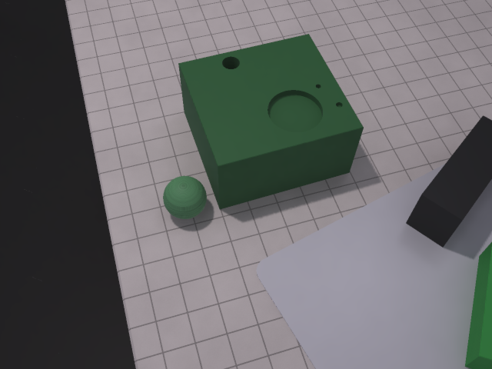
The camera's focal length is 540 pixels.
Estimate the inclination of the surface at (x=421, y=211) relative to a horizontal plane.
About 90°.
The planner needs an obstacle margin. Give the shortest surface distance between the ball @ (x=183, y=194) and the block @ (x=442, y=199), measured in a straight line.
About 18.7 cm.
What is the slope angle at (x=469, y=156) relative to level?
About 0°.
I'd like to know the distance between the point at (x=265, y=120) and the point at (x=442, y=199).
About 16.7 cm.
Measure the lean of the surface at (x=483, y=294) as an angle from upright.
About 1°.
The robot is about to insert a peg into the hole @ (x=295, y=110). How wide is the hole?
About 5.0 cm.
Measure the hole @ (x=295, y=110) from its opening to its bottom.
About 0.7 cm.
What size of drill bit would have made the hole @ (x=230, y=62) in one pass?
About 1.7 cm.
